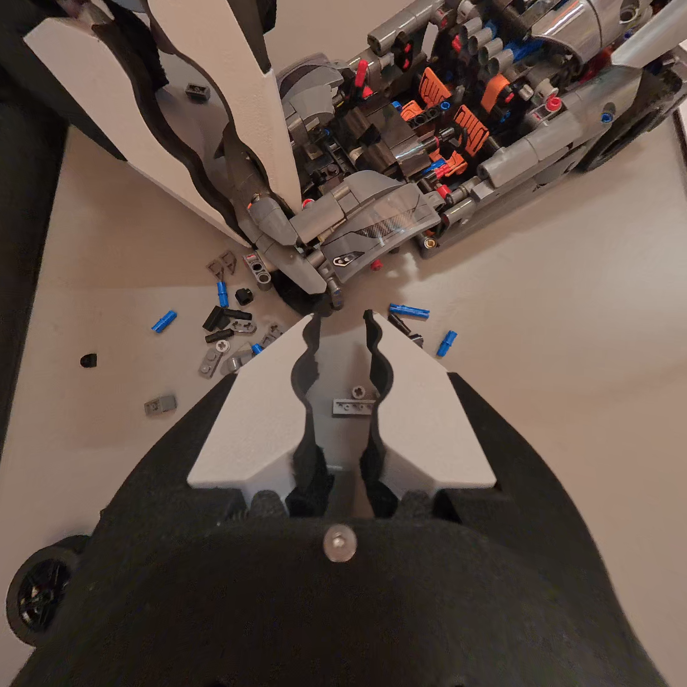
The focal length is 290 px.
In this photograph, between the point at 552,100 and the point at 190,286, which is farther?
the point at 190,286

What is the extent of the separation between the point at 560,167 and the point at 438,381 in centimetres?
16.3

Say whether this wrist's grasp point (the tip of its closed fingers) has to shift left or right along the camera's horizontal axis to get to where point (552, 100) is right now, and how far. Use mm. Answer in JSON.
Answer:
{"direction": "right", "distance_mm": 99}

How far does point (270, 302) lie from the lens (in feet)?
0.591

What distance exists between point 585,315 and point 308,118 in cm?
19.0

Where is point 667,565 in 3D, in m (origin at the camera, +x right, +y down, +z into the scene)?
(0.161, 0.110, 0.143)

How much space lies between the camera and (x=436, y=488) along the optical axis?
0.205 ft

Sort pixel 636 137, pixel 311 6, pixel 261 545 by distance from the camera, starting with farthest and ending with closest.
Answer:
1. pixel 311 6
2. pixel 636 137
3. pixel 261 545

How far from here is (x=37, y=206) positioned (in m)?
0.192

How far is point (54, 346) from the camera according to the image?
7.07 inches

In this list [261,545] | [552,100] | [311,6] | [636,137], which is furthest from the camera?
[311,6]

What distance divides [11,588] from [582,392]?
0.310 m

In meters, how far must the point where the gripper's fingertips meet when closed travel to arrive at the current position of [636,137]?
0.208

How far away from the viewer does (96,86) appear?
10.9cm

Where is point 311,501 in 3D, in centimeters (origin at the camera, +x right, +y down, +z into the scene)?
(-1.7, 8.4, 15.3)

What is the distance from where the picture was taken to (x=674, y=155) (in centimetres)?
18.8

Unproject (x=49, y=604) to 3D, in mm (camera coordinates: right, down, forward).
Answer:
(-141, 126, 139)

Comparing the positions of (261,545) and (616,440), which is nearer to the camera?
(261,545)

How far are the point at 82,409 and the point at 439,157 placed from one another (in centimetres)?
25.2

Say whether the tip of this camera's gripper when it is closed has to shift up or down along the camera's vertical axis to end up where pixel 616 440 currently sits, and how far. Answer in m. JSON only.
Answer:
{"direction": "down", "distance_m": 0.067}

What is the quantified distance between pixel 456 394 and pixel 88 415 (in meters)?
0.205

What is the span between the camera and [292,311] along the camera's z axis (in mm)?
178

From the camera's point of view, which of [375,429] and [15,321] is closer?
[375,429]

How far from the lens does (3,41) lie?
99mm

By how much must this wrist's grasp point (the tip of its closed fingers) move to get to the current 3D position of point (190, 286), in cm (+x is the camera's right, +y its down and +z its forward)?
(-9.8, -2.1, 3.2)

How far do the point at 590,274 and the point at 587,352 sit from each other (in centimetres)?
4.9

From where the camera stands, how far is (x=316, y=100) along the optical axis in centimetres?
14.7
